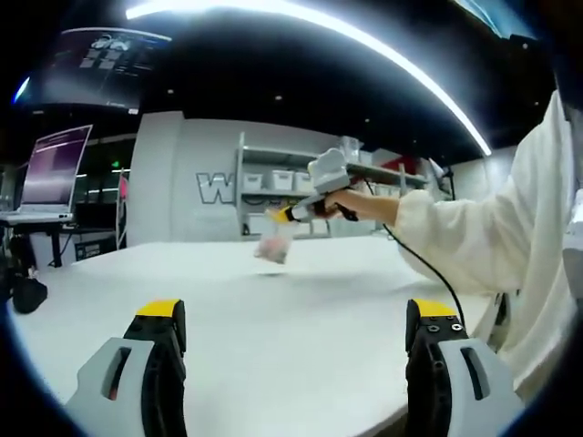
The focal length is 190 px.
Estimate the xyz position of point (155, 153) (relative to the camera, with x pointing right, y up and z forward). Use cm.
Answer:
(-197.8, 92.0, 213.8)

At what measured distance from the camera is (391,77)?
195.0cm

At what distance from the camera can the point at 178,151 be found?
2427 millimetres

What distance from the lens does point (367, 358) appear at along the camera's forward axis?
127 mm

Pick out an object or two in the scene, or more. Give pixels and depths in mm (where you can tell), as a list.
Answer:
- purple-lit screen (55, 168)
- grey metal shelf rack (273, 193): 2435 mm
- broad white matte table (301, 319): 216 mm

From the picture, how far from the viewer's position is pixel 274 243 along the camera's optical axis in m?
0.428

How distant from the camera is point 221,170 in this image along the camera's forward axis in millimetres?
2752

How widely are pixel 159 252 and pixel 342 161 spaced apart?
0.738 metres

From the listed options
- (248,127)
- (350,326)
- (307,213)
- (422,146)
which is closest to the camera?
(350,326)

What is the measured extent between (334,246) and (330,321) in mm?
797

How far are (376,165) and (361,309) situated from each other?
4.627 meters

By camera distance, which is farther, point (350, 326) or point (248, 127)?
point (248, 127)

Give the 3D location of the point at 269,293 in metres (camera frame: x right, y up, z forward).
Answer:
(-0.042, -0.127, 0.308)

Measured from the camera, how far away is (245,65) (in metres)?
1.799

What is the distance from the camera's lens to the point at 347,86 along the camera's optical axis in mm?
2280

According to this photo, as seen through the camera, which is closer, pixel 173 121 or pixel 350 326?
pixel 350 326

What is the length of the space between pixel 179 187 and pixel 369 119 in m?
3.413

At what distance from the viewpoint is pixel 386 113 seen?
2.832 meters
